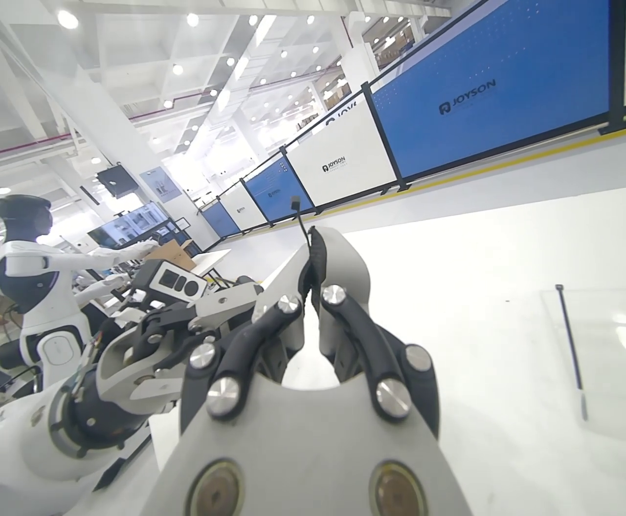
the spot at (570, 202) z distance from camera: 0.3 meters
Distance (the spot at (561, 150), the spot at (570, 202)): 1.9 meters
camera-to-spot at (379, 191) distance: 2.7 meters
closest between the spot at (265, 124) and the spot at (448, 313): the spot at (448, 313)
additional distance the spot at (147, 99) beyond the spot at (554, 191): 3.2 meters
the spot at (561, 150) distance from lens: 1.5 meters
